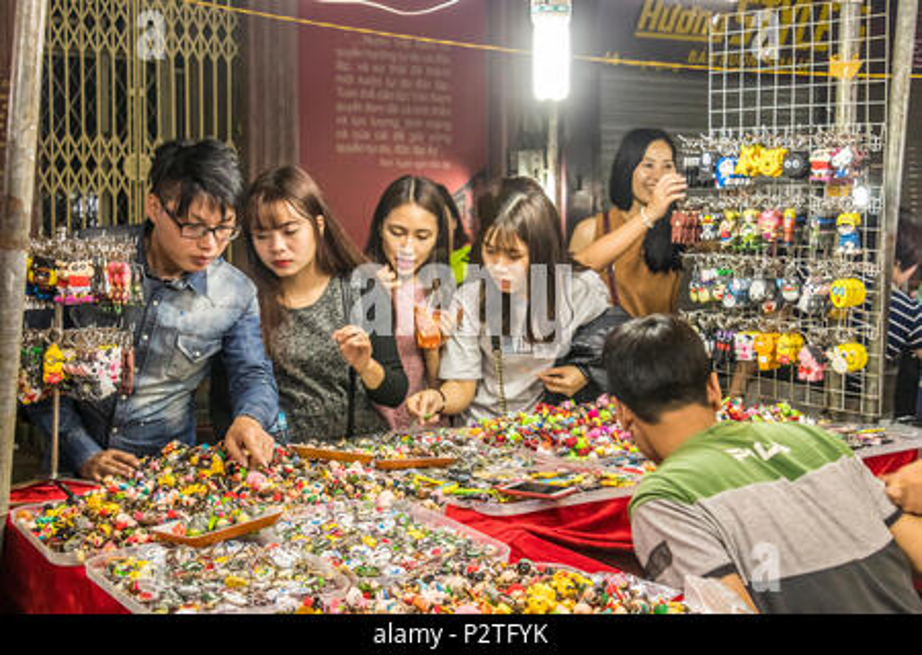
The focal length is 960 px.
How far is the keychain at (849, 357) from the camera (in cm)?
405.5
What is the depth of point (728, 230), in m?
4.363
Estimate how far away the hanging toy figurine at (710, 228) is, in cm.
448.0
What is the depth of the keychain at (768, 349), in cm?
420.3
